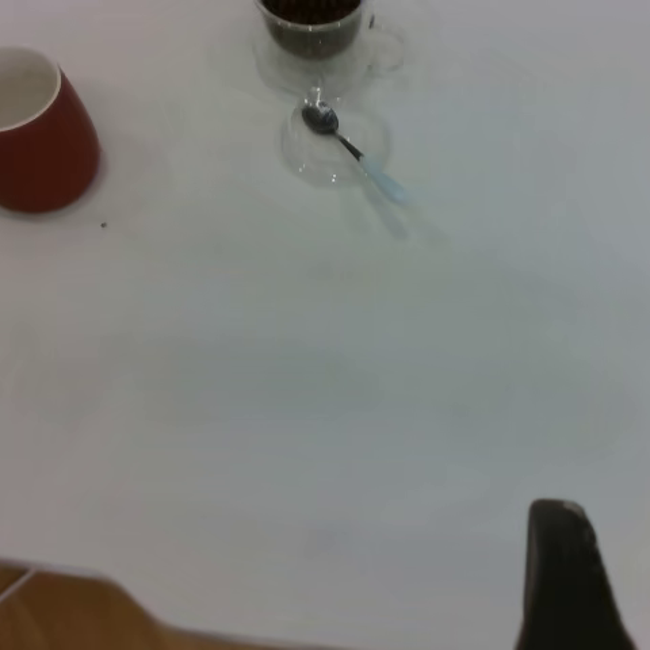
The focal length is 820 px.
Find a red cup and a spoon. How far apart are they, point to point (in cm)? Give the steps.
Red cup: pixel (34, 145), depth ≈ 54.4 cm
Spoon: pixel (317, 114), depth ≈ 65.5 cm
Gap across the image ≈ 18.1 cm
Depth gap = 65.5 − 54.4 = 11.1 cm
Distance = √(gap across the image² + depth gap²) = √(18.1² + 11.1²) = 21.2 cm
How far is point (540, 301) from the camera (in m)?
0.590
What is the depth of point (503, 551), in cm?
50.5
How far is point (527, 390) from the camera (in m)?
0.557
